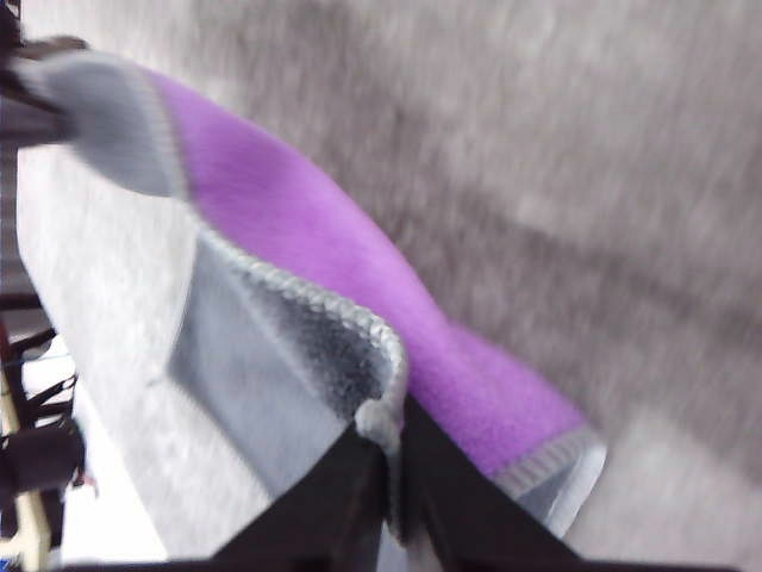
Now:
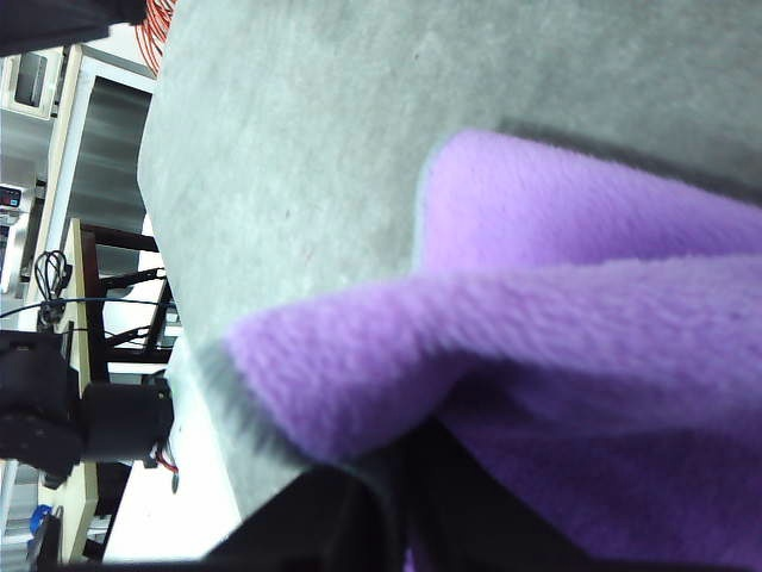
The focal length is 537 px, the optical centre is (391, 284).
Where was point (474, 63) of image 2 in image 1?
hidden
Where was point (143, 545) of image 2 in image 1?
[85, 549]
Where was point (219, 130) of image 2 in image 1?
[71, 214]
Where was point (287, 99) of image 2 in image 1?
[108, 194]
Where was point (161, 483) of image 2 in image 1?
[87, 497]
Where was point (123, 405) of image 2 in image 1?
[41, 445]
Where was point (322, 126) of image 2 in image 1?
[130, 217]
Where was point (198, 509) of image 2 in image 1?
[112, 504]
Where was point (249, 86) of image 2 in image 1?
[84, 181]
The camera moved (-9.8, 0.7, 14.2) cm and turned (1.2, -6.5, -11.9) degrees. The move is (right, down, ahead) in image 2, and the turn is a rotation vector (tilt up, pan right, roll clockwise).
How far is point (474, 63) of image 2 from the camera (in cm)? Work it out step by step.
Match in image 1: hidden, so can't triangulate
Estimated depth ≈ 19.2 cm
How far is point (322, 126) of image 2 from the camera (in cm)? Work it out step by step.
Match in image 1: (130, 217)
Lens distortion: small
Without the rotation = (130, 217) rotated by (-1.2, 6.5, 11.9) degrees = (219, 187)
Parallax in x = 219 - 322 = -103 px
Pixels from centre = 219 - 391 = -172 px
Depth = (focal length × move right - pixels from centre × move ahead) / parallax = (537 × (-9.8) - (-172) × 14.2) / (-103) = (-5262.6 - (-2442.4)) / (-103) = -2820.2 / (-103) = 27.4 cm
